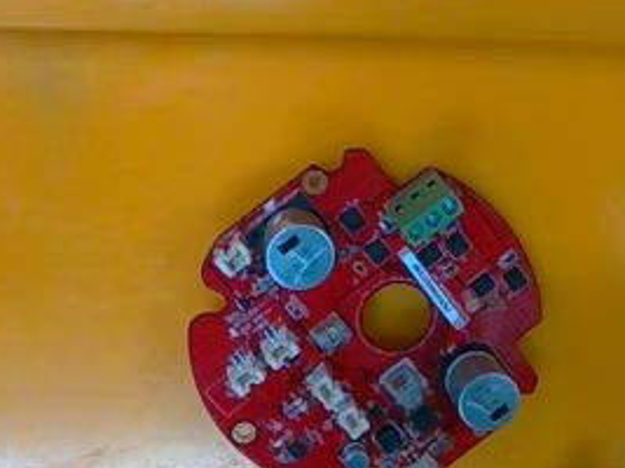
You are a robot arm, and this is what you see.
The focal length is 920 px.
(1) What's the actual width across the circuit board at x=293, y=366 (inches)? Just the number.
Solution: 3.6
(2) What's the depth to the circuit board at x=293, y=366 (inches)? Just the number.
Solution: 9.3
